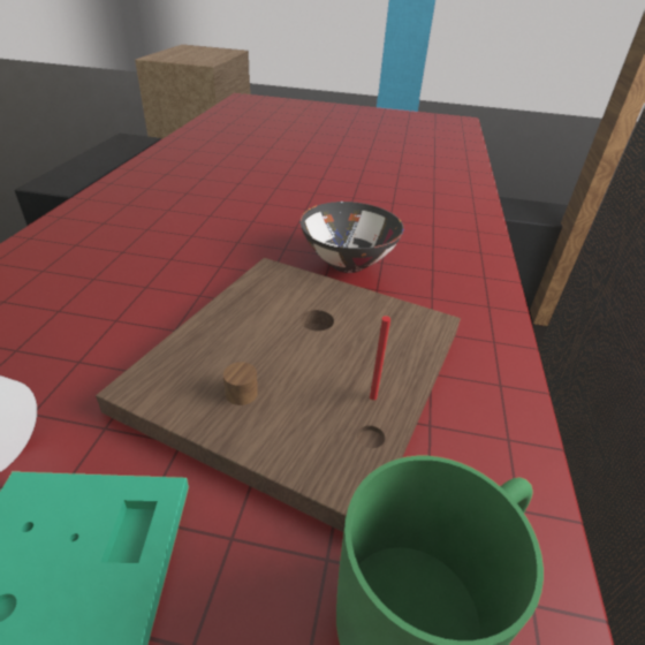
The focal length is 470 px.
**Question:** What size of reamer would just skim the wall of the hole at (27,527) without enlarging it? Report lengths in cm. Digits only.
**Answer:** 0.6

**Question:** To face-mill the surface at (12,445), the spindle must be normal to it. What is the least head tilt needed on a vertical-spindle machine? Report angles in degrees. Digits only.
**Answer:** 90

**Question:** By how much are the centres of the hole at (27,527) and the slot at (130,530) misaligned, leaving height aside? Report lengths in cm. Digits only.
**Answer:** 5.5

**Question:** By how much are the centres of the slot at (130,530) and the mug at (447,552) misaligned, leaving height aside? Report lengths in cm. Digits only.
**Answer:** 15.2

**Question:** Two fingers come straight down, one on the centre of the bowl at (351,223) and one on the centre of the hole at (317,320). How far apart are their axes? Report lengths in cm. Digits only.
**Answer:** 12.8

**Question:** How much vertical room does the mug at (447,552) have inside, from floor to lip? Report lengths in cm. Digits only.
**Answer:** 7.6

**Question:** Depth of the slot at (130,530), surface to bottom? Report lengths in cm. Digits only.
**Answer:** 0.9

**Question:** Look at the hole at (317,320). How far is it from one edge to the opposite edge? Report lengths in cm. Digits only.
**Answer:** 2.9

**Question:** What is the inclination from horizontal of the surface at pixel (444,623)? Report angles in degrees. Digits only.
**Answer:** 0

